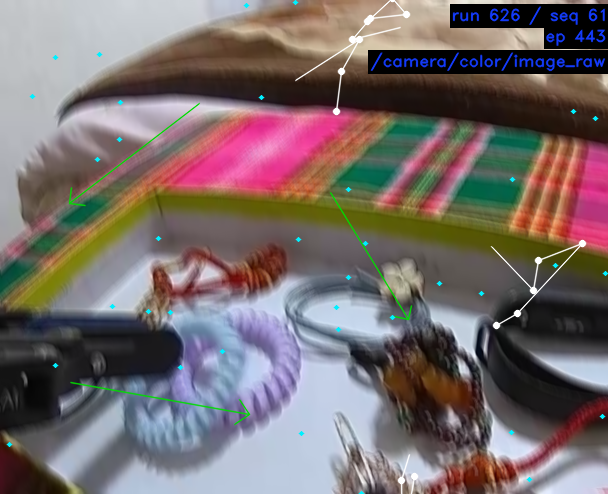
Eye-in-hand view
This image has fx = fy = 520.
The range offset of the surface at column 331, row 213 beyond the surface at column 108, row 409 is 0.037 m.
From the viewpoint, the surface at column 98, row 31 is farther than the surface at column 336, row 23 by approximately 0.558 m.
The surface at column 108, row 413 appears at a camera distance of 0.188 m.
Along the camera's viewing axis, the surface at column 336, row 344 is 0.193 m out.
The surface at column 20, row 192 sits 0.802 m from the camera.
